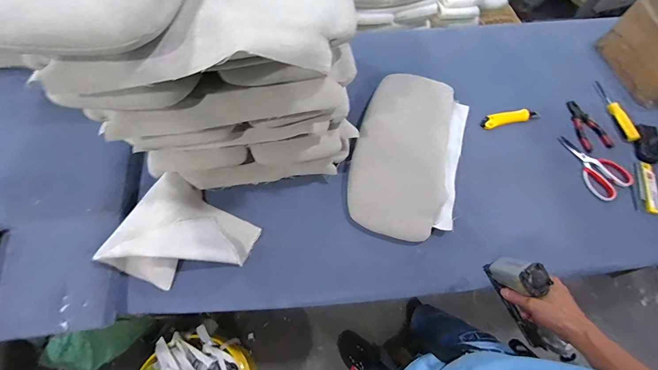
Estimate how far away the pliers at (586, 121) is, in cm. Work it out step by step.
Edges: (569, 101), (608, 148)
Physical span across the view ~ 16.5 cm
Apparent span = sqrt((608 - 569)**2 + (148 - 101)**2) = 61 px
Focal length ~ 320 px
Depth = focal length * physical span / apparent span = 320 * 16.5 / 61 = 86.6 cm
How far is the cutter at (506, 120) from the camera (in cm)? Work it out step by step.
Edges: (480, 124), (536, 112)
Physical span across the view ~ 15.0 cm
Apparent span = sqrt((536 - 480)**2 + (124 - 112)**2) = 57 px
Depth = focal length * physical span / apparent span = 320 * 15.0 / 57 = 84.2 cm
